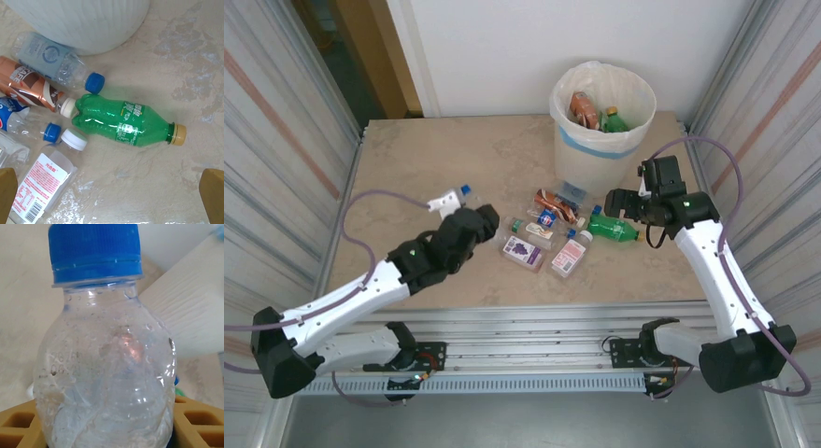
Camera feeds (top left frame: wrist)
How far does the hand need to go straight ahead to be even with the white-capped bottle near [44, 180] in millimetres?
123 millimeters
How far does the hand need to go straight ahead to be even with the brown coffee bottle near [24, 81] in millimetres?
206 millimeters
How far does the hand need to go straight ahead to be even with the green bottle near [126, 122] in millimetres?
143 millimeters
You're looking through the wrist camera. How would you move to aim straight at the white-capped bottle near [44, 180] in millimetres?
left 93 millimeters; down 137 millimeters
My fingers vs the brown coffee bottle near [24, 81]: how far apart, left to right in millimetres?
left 132 millimeters
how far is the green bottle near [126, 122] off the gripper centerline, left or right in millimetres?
right 24 millimeters
